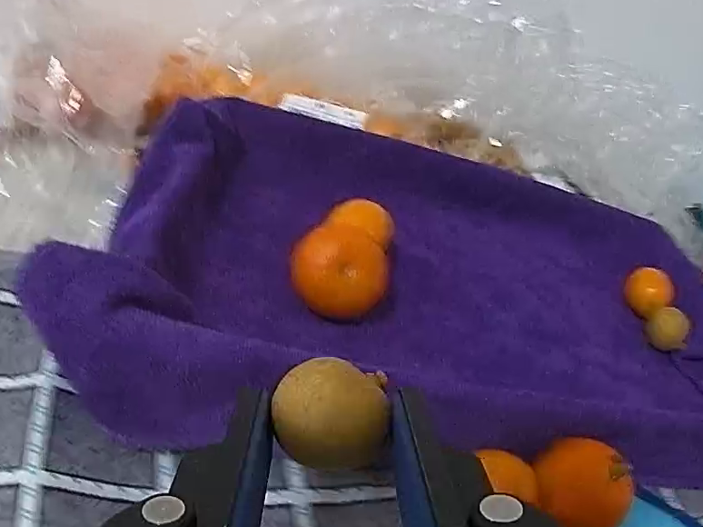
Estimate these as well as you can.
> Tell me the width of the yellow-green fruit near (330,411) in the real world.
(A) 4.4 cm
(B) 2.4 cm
B
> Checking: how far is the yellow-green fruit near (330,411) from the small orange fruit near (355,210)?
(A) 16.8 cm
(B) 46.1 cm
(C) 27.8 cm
A
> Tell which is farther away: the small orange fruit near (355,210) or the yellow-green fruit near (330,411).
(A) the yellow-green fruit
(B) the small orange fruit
B
